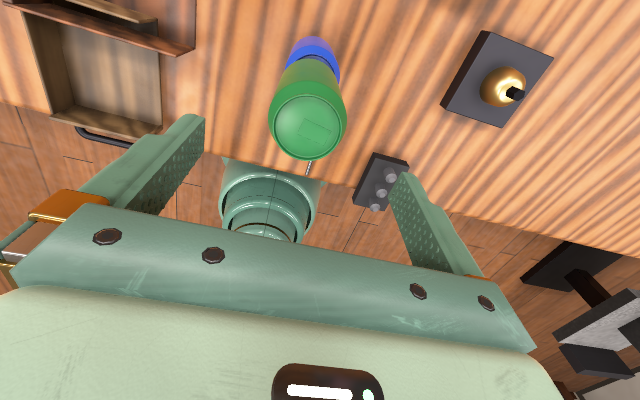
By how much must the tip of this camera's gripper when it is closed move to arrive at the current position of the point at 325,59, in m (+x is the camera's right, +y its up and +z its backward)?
(0.014, 0.130, -0.136)

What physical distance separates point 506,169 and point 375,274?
57.9 cm

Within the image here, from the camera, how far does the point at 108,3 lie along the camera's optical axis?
1.098 feet

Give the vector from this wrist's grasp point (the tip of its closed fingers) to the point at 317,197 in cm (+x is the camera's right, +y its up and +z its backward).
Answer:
(-0.1, -1.4, -75.0)

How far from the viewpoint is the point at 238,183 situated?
80.2 cm

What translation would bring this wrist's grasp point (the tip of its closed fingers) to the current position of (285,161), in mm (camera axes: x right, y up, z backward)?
(-57, 50, -347)

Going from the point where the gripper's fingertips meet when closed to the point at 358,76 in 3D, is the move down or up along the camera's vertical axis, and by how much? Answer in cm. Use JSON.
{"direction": "up", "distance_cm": 17.0}

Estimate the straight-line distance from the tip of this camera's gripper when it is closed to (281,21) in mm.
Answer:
314

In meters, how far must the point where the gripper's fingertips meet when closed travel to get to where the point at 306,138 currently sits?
0.070

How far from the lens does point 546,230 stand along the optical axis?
626mm

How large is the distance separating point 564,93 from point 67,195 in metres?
0.618

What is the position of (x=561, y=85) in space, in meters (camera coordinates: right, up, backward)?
(0.389, 0.184, -0.426)

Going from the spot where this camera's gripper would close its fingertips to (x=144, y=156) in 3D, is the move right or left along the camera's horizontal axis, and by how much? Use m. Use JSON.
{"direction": "left", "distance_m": 0.056}

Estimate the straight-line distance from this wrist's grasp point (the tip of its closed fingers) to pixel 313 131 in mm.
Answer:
68

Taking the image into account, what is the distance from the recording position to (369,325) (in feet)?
0.185

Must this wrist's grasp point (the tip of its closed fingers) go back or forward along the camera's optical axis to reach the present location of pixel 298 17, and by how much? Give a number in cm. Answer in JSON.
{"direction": "forward", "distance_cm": 21.3}

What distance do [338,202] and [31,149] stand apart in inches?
60.30

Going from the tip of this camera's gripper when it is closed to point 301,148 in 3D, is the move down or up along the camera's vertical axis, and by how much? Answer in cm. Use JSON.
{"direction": "up", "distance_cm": 2.1}

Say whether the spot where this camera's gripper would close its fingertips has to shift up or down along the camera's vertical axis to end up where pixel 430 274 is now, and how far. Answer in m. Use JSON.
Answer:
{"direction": "down", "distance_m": 0.043}

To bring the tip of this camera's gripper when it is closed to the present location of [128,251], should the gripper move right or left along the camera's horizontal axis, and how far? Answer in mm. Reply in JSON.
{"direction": "left", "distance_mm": 30}
